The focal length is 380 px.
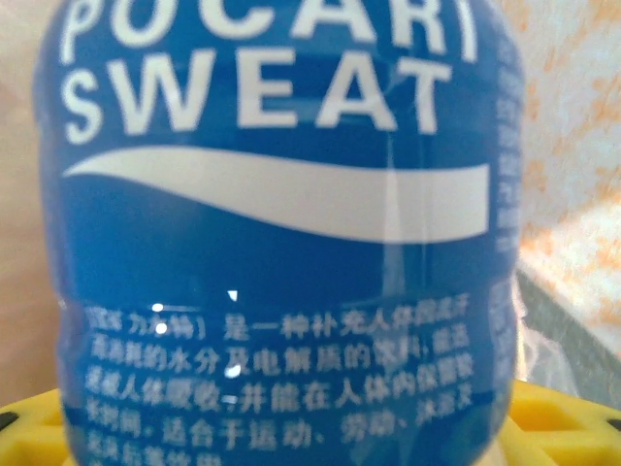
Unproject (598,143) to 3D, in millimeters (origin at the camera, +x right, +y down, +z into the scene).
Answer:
(306, -95, 395)

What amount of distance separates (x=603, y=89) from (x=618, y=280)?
0.236 m

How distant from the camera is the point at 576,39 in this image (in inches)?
14.17

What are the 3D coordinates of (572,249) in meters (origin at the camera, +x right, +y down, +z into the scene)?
(0.340, 0.020, 0.480)

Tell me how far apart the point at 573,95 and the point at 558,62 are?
0.037 metres

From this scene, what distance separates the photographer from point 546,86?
39.9 centimetres

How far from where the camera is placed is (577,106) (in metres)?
0.389

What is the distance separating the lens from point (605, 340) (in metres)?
0.506

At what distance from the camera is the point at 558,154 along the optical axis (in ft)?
1.408

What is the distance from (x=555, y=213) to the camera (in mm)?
470

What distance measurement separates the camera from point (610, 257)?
1.486ft

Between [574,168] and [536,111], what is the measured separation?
0.257 ft

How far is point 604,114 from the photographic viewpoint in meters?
0.377
